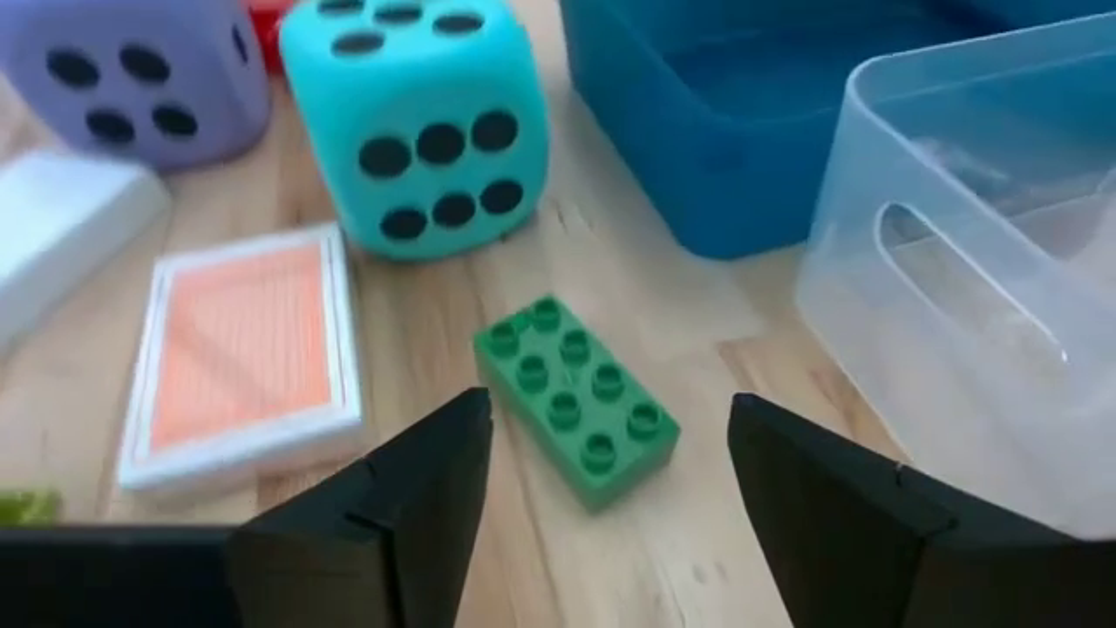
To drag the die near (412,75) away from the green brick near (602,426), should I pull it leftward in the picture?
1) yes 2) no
1) yes
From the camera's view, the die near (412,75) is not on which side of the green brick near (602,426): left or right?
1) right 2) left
1) right
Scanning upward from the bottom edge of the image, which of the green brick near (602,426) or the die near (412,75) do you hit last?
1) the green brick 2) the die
2) the die
